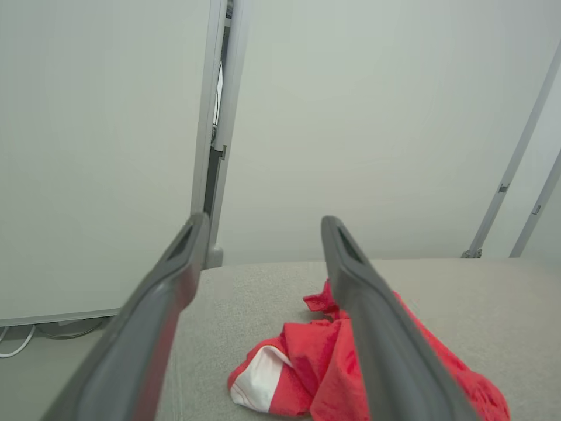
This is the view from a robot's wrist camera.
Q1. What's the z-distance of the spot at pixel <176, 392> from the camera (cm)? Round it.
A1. 27 cm

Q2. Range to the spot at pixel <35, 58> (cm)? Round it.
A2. 44 cm

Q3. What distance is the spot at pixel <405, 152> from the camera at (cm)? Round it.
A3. 85 cm

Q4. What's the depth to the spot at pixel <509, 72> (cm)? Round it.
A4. 89 cm

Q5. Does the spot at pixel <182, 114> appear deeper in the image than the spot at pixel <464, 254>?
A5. nope

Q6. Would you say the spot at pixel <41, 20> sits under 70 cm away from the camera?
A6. yep

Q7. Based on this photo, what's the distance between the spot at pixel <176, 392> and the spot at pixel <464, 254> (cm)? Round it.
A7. 127 cm

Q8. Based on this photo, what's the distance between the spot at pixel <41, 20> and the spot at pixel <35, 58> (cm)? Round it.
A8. 6 cm

